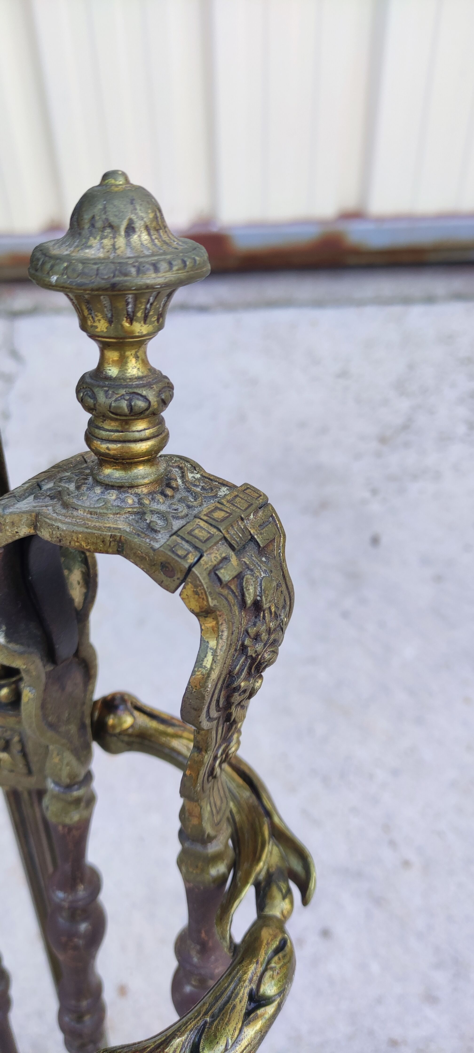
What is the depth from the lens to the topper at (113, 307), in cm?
20.3
